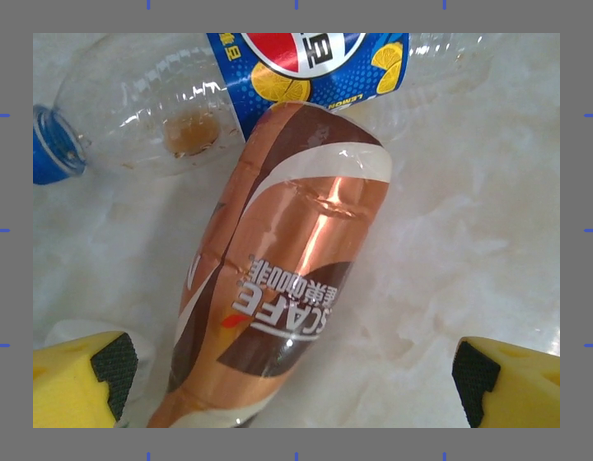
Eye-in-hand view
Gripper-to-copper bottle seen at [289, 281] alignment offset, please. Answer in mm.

left by 1 mm; up by 12 mm

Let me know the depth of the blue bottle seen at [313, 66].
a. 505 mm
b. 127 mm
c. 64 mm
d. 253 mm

b

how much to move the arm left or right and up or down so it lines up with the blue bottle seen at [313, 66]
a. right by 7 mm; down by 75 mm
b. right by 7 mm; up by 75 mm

b

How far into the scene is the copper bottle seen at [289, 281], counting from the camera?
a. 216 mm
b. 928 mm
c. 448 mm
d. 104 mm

d

